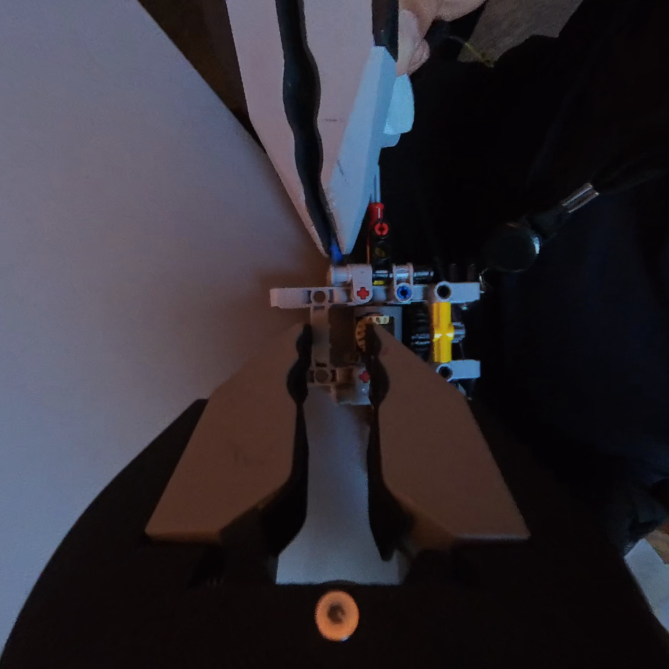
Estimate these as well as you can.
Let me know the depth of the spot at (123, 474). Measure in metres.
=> 0.073 m.
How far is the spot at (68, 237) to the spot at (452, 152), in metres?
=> 0.258 m.
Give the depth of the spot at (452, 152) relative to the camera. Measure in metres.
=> 0.287 m.
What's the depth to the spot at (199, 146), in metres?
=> 0.167 m.
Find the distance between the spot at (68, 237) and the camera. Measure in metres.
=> 0.157 m.
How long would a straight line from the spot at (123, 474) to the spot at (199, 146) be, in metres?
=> 0.145 m.
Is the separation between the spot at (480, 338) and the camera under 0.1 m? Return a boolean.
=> False
